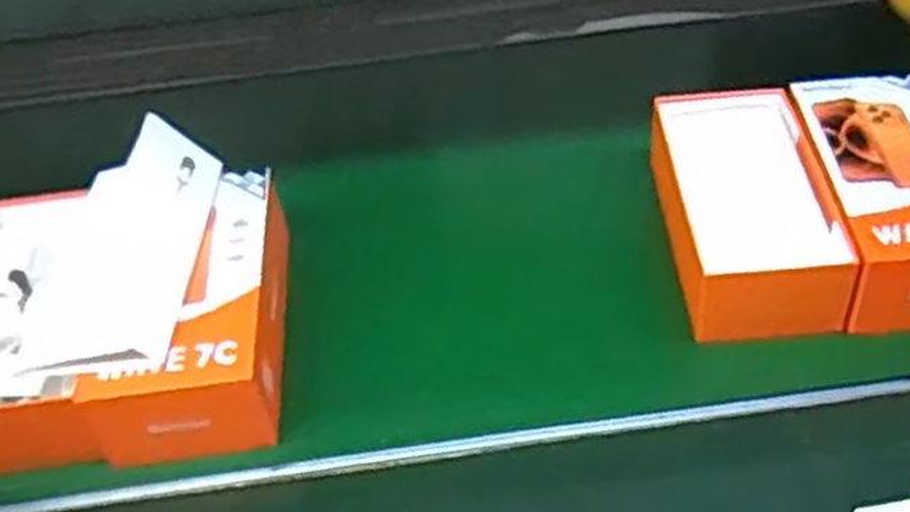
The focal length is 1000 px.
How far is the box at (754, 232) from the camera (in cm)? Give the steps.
Opposite edges: (720, 92), (781, 339)
True size ≈ 16.0 cm
Size in the image = √((781 − 720)² + (339 − 92)²) = 254 px
Depth = focal length × true size / size in the image = 1000 × 16.0 / 254 = 63.0 cm
